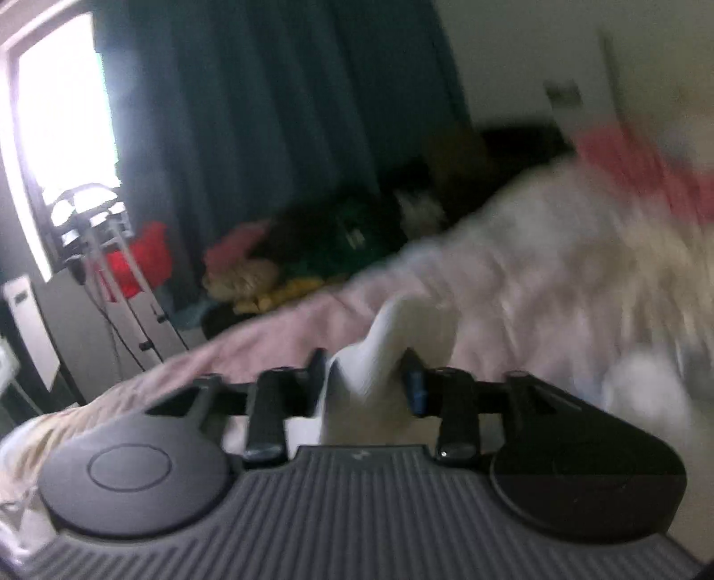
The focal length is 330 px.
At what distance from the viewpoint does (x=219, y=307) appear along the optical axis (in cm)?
110.3

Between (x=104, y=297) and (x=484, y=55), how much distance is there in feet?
6.21

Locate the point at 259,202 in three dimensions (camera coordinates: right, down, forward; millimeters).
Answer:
(-437, -335, 1335)

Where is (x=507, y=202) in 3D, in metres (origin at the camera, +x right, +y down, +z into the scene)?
(0.281, -0.153, 0.591)

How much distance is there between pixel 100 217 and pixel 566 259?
115.7 centimetres

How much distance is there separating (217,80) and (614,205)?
1440mm

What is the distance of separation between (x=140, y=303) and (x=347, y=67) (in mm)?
1293

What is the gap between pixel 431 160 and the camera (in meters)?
1.40

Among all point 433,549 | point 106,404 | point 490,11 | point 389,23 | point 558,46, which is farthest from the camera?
point 389,23

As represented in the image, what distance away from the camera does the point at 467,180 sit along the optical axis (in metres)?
1.16

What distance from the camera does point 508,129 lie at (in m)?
1.26

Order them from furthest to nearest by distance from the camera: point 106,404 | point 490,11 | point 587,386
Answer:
point 490,11, point 106,404, point 587,386

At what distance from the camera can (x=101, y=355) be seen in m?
1.24

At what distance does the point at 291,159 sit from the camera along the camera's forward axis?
133.2cm

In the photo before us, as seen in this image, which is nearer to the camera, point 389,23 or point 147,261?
point 147,261

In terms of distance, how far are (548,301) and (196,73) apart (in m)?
1.48

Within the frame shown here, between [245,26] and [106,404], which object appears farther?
[245,26]

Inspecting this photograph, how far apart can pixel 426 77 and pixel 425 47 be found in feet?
0.60

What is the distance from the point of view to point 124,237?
903 mm

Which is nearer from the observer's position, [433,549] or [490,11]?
[433,549]

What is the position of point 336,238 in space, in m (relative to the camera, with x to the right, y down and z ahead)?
(-0.086, -0.142, 1.104)

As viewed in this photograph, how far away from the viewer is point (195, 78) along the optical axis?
1.08 metres

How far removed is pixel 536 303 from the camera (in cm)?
34.7
